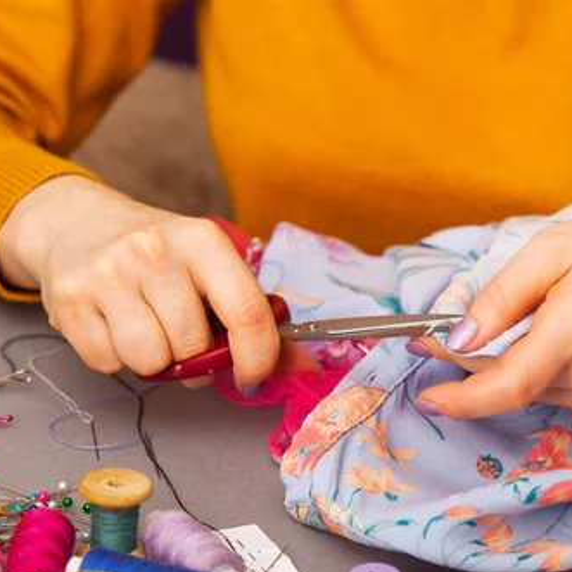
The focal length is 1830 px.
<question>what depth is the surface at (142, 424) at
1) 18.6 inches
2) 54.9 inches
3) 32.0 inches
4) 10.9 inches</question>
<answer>3</answer>
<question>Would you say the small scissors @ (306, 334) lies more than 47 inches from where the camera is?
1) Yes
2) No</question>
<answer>2</answer>
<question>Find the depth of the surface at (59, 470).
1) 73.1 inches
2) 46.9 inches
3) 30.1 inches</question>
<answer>3</answer>
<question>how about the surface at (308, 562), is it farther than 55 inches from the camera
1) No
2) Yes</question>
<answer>1</answer>
